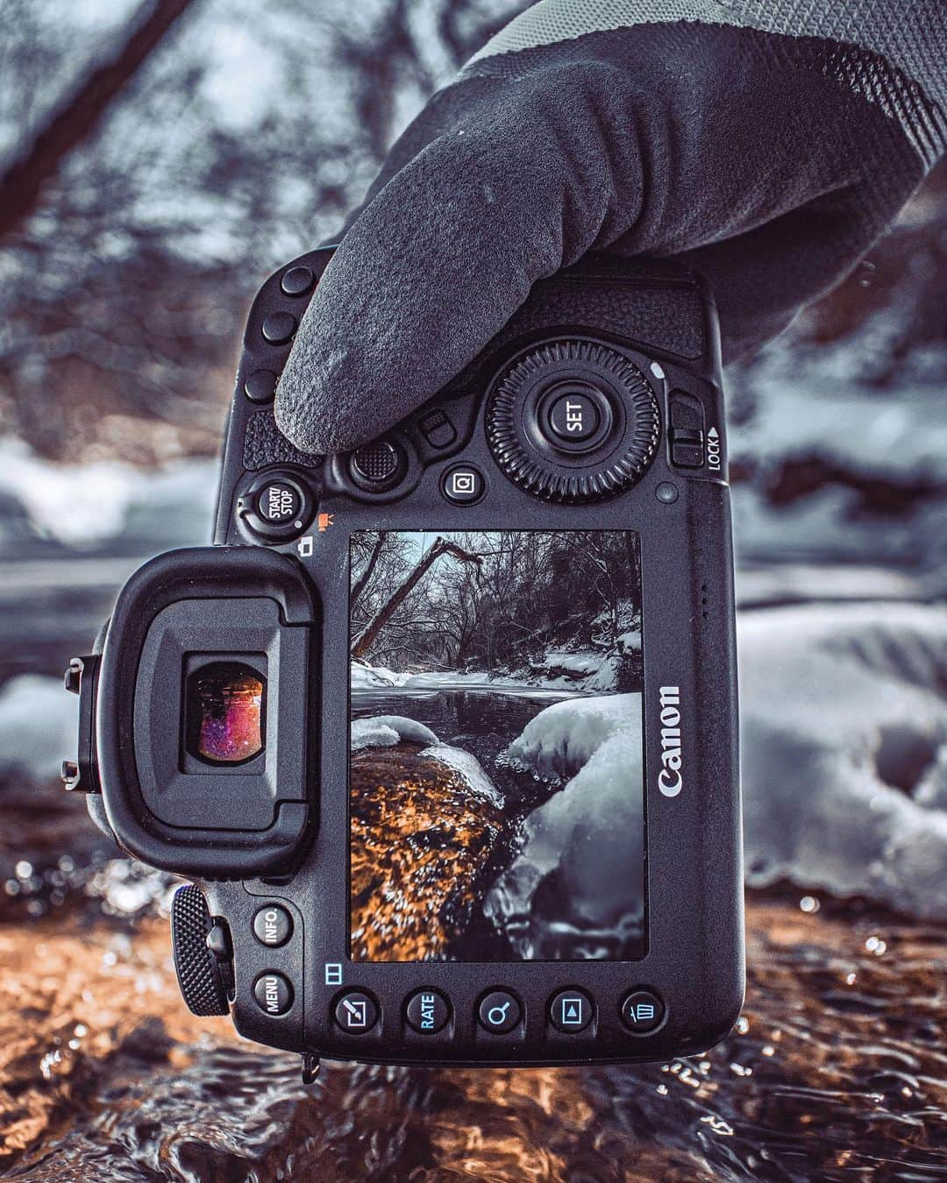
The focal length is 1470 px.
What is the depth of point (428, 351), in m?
0.226
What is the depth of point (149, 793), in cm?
23.0
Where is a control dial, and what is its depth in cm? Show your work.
Location: (572, 421)
Opposite edges: (487, 409), (657, 432)
Size in the image = √((657 - 487)² + (432 - 409)²) = 172 px
Physical size ≈ 2.8 cm
Depth = focal length × physical size / size in the image = 1470 × 2.8 / 172 = 23.9 cm
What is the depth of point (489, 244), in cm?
22.4
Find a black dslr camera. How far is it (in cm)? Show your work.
Location: (449, 704)
Opposite edges: (354, 1059), (585, 260)
Size in the image = √((585 - 354)² + (1059 - 260)²) = 832 px
Physical size ≈ 13.2 cm
Depth = focal length × physical size / size in the image = 1470 × 13.2 / 832 = 23.3 cm
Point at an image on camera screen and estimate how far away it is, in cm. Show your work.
Location: (494, 747)
Opposite edges: (494, 530), (499, 959)
Size in the image = √((499 - 494)² + (959 - 530)²) = 429 px
Physical size ≈ 6.7 cm
Depth = focal length × physical size / size in the image = 1470 × 6.7 / 429 = 23.0 cm
